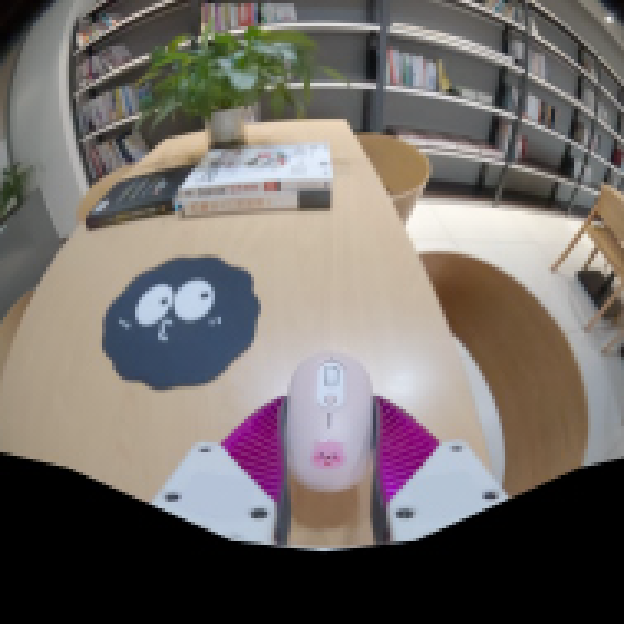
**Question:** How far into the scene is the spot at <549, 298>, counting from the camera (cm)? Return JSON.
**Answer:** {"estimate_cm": 131.0}

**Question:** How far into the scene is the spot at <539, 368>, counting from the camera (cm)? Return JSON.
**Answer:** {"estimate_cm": 31.4}

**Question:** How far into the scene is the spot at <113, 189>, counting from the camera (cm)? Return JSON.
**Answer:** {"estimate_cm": 52.7}

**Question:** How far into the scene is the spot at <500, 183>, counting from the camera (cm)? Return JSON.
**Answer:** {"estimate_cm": 177.6}

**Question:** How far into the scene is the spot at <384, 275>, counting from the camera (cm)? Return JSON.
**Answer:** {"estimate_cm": 35.6}

